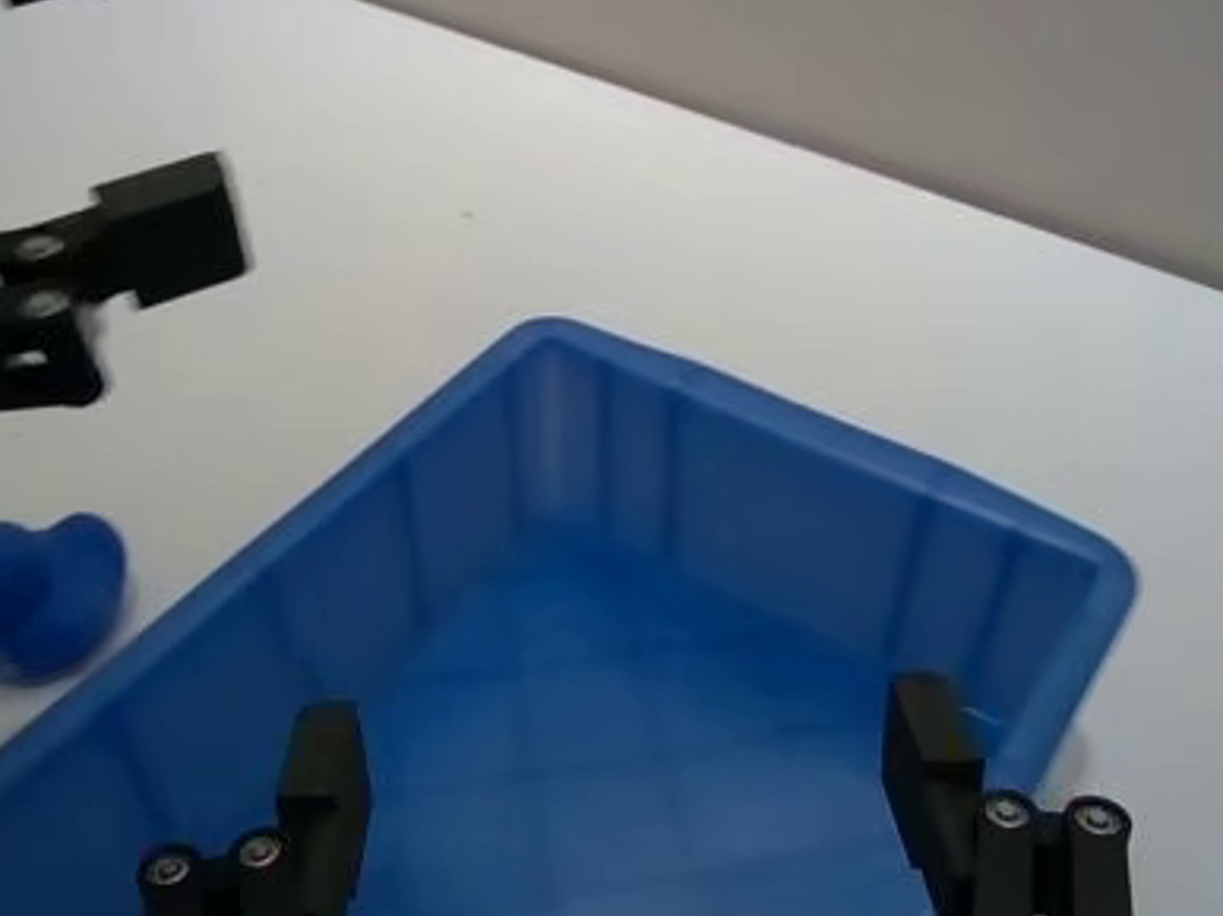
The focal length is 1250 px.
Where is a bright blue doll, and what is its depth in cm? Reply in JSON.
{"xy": [36, 585], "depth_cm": 33.9}
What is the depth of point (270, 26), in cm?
69.8
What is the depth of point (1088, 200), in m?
0.53
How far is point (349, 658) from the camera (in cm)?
32.8
